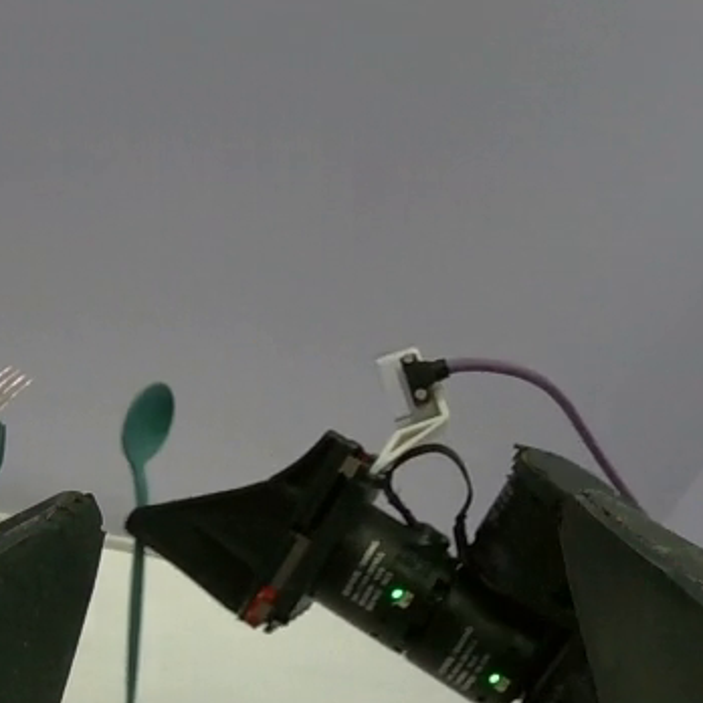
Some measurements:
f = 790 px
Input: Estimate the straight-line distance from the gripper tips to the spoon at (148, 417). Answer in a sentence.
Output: The separation between the fingertips and the spoon at (148, 417) measures 28.7 centimeters.
